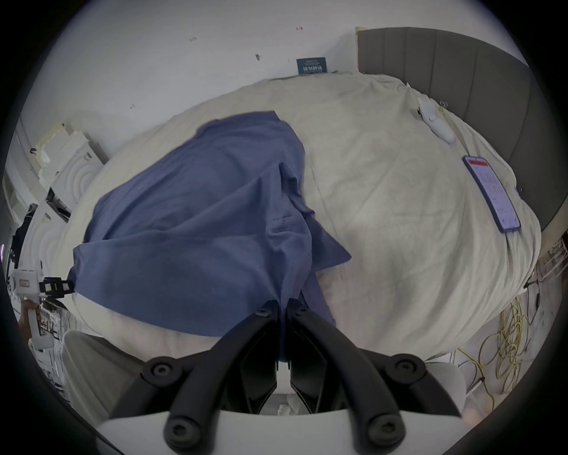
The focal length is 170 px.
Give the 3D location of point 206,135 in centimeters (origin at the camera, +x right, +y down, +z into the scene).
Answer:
(-17.5, -20.6, 31.5)

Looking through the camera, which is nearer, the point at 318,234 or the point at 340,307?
the point at 340,307

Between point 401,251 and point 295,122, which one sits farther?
point 295,122

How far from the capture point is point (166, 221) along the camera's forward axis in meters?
0.208

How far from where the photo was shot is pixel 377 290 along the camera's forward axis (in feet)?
0.415

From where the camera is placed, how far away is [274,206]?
0.183 m

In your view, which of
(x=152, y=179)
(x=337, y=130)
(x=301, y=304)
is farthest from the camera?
(x=152, y=179)

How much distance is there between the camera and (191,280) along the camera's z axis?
164mm

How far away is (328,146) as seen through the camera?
0.234 metres

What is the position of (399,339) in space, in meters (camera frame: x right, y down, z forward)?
(0.101, 0.098, 0.103)

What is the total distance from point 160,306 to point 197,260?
3.13 inches

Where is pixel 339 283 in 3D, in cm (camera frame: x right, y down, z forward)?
(4.9, 4.9, 13.8)

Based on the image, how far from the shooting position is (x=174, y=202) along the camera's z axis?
0.229 m

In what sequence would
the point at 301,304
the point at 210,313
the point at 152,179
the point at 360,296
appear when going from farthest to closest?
the point at 152,179 → the point at 210,313 → the point at 360,296 → the point at 301,304

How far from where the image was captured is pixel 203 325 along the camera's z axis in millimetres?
144

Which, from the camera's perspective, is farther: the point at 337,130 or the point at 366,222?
the point at 337,130

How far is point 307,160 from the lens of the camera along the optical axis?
22.6 cm

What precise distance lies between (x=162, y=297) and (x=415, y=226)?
30.1cm

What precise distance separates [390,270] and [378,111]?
346 millimetres

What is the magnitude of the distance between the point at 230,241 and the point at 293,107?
1.142ft

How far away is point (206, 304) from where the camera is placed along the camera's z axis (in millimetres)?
151

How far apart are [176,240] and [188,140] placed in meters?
0.281

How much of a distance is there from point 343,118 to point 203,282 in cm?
35.8
